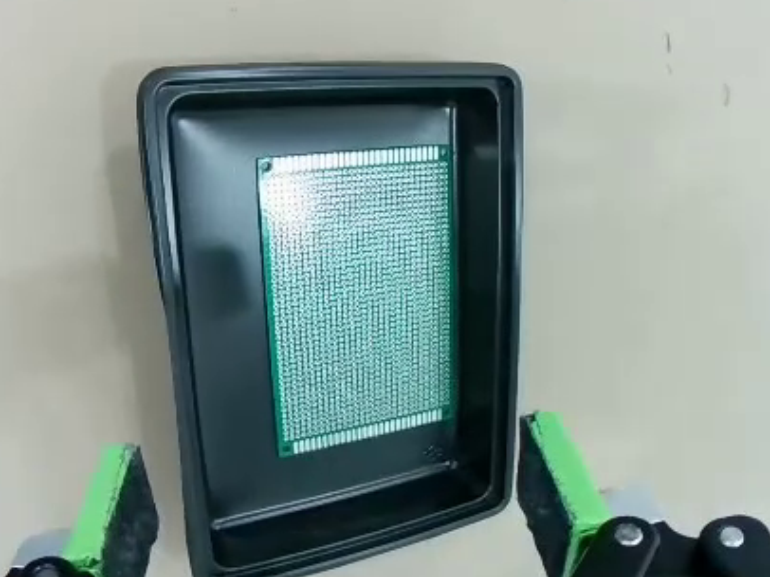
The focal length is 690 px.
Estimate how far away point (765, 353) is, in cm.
40.0
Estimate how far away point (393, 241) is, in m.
0.272
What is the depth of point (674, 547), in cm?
10.0
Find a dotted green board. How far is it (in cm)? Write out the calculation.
Position in the image: (357, 221)
Opposite edges: (353, 152), (373, 435)
Apparent size = √((373 - 353)² + (435 - 152)²) = 284 px
Real size ≈ 11.8 cm
Distance from the camera = focal length · real size / apparent size = 690 · 11.8 / 284 = 28.7 cm
